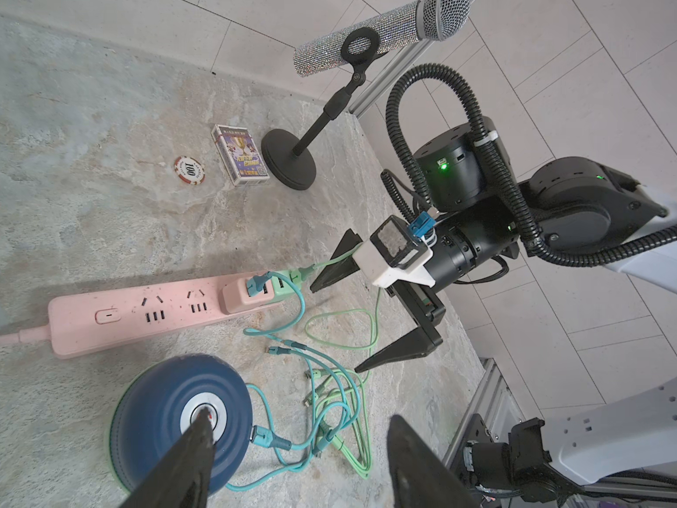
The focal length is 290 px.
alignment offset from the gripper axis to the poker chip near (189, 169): Left: 0.147 meters / up: 0.011 meters
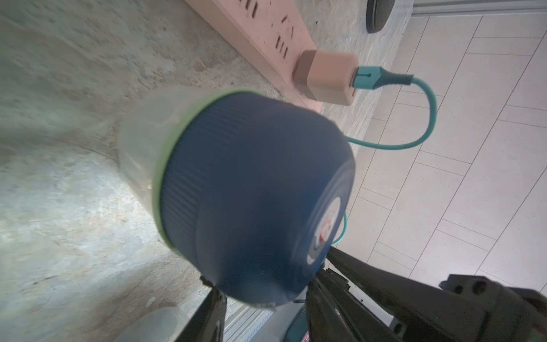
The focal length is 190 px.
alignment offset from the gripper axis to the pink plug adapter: Right: 0.047 meters / up: 0.092 meters
